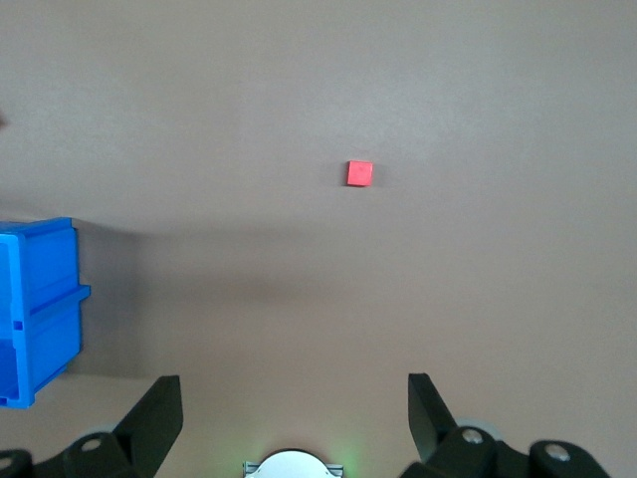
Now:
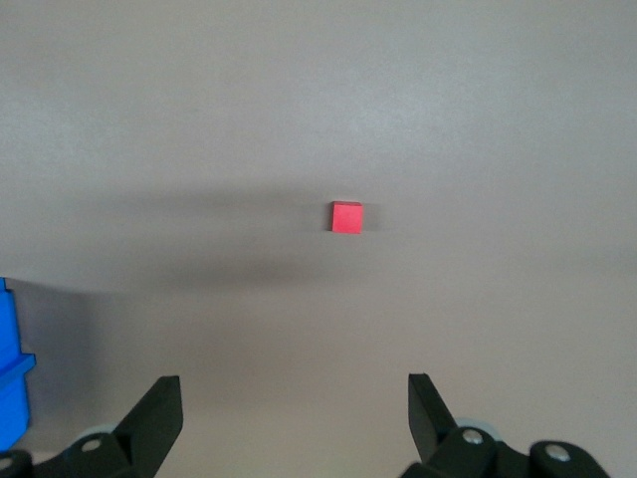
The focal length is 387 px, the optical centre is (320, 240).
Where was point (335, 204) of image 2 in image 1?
[351, 162]
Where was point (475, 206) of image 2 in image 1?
[465, 169]
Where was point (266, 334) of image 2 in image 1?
[287, 274]
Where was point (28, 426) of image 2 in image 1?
[80, 350]
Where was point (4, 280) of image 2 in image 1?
[70, 219]
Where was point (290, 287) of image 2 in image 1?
[309, 233]
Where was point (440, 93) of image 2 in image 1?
[438, 75]
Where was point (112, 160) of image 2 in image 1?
[169, 121]
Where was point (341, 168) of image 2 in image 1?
[356, 134]
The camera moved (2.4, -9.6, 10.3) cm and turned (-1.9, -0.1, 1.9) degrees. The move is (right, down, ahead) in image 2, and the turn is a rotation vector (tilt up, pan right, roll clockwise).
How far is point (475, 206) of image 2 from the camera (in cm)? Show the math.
Same point in image 1: (465, 169)
Lens distortion: small
With the camera's turn undone = (465, 169) rotated by (1.9, 0.1, -1.9) degrees = (464, 151)
Shift in y = 151 - 206 = -55 px
Pixels from centre = 151 - 240 = -89 px
Depth = (focal length * move down - pixels from centre * move ahead) / shift = (387 * (-9.6) - (-89) * 10.3) / (-55) = (-3715.2 - (-916.7)) / (-55) = -2798.5 / (-55) = 50.9 cm
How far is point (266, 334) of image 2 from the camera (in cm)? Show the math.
Same point in image 1: (287, 274)
Lens distortion: small
With the camera's turn undone = (287, 274) rotated by (1.9, 0.1, -1.9) degrees = (289, 262)
Shift in y = 262 - 334 = -72 px
Pixels from centre = 262 - 240 = 22 px
Depth = (focal length * move down - pixels from centre * move ahead) / shift = (387 * (-9.6) - 22 * 10.3) / (-72) = (-3715.2 - 226.6) / (-72) = -3941.8 / (-72) = 54.7 cm
